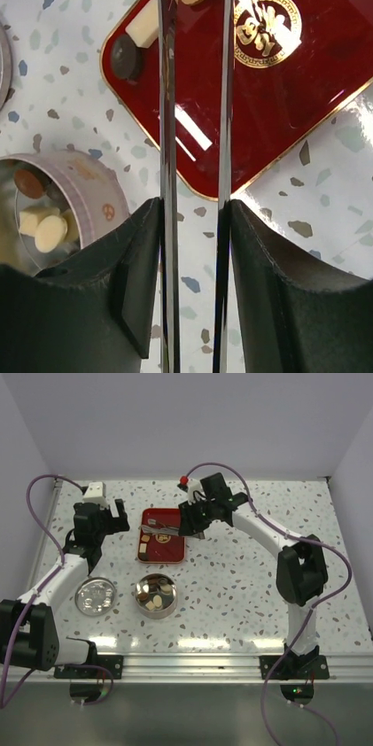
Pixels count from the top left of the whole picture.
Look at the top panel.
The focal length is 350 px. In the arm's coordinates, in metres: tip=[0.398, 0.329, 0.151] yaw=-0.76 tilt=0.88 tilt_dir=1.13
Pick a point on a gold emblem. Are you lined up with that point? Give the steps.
Gold emblem: pixel (267, 23)
Spot straight below the gripper: (251, 181)
Gap right in the image: about 0.009 m
Gap up in the image: about 0.117 m
Image right, in the arm's axes = (cos(yaw), sin(yaw)) = (cos(-0.76), sin(-0.76)) = (0.725, -0.689)
Image up, in the arm's axes = (-sin(yaw), cos(yaw)) = (0.689, 0.725)
Move = gap right * image right + gap up * image up = 0.009 * (0.725, -0.689) + 0.117 * (0.689, 0.725) = (0.087, 0.079) m
New position = tip + move = (0.398, 0.329) + (0.087, 0.079) = (0.485, 0.408) m
Distance to move = sqrt(0.087^2 + 0.079^2) = 0.118 m
Lined up (within 0.02 m)? 0.118 >= 0.02, so no
